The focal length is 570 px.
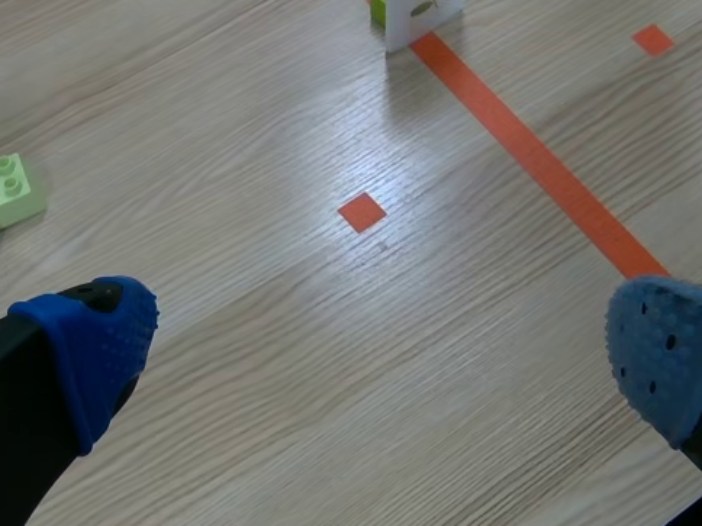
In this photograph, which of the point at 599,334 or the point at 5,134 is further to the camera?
the point at 5,134

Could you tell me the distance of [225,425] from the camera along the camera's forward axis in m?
0.284

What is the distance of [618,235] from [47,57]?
0.379m

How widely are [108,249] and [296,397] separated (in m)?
0.141

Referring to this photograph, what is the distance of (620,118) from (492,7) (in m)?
0.110

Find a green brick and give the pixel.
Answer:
(379,5)

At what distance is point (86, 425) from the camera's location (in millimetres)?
90

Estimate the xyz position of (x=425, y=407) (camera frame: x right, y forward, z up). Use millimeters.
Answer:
(37, 281, -72)

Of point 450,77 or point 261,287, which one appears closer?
point 261,287

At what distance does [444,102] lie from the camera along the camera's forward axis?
0.347m

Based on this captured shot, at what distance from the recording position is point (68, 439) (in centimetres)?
8.9

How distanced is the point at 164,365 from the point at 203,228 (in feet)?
0.265

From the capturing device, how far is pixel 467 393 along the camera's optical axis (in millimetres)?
282

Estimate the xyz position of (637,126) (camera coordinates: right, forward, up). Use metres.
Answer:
(0.165, 0.332, 0.079)

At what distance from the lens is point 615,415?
27.4 cm

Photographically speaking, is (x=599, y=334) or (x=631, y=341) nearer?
(x=631, y=341)

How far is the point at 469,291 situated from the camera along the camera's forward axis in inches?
11.89

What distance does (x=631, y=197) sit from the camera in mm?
316
